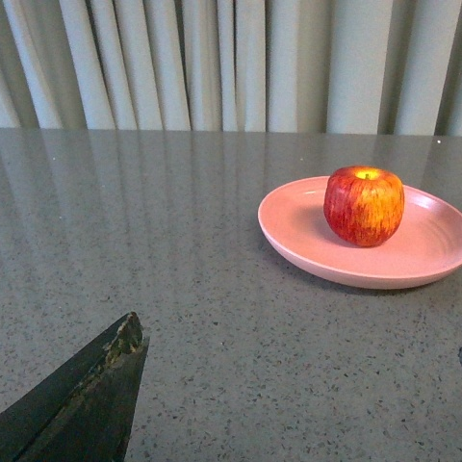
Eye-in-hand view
Is a gripper opening of 2 inches too small to fit around the apple?
Yes
In the camera's frame, what displacement brings the apple at (x=365, y=196) to where the plate at (x=433, y=241) is? Give left/right, up/down and forward/back. [inches]
2.9 inches to the right / 1.5 inches down / 1.5 inches forward
